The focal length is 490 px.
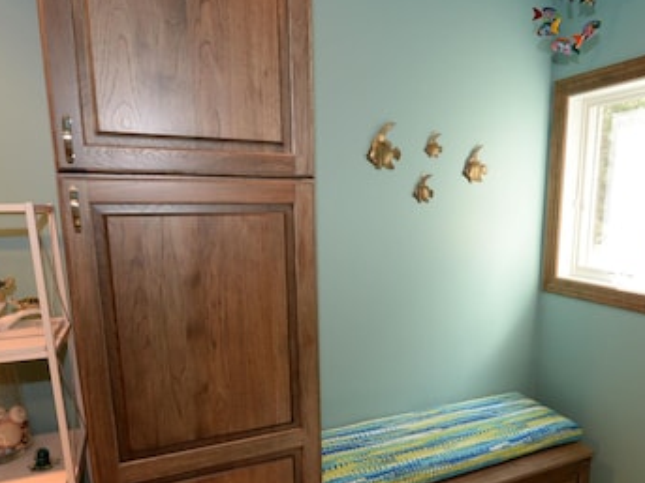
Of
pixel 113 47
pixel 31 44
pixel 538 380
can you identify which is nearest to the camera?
pixel 113 47

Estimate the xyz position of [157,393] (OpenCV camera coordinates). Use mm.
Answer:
(-412, 399, 1297)

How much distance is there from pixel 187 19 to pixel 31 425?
1346 millimetres

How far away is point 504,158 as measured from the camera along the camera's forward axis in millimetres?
2233

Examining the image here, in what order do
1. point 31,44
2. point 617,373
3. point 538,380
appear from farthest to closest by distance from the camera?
point 538,380 > point 617,373 > point 31,44

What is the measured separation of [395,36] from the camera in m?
2.01

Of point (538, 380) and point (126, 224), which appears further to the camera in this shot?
point (538, 380)

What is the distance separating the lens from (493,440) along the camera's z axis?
1867mm

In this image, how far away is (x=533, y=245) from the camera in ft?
7.67

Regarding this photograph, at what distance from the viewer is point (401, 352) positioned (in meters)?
2.13

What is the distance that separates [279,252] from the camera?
1.37 meters

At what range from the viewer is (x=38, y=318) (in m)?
1.62

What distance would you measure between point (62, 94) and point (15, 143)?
0.56 metres

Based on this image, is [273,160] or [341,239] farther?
[341,239]

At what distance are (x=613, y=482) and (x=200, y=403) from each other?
6.13ft

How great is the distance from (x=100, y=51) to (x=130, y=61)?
2.3 inches

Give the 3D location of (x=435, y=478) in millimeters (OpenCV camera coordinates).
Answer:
(431, 901, 1718)

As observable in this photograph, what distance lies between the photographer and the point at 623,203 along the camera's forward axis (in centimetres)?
206

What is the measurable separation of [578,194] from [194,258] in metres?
1.84

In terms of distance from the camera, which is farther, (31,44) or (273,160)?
(31,44)

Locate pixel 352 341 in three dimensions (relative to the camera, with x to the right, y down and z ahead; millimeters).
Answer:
(141, 433, 2052)

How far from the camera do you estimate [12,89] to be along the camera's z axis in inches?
64.3

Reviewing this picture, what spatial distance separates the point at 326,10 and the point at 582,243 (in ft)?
5.06
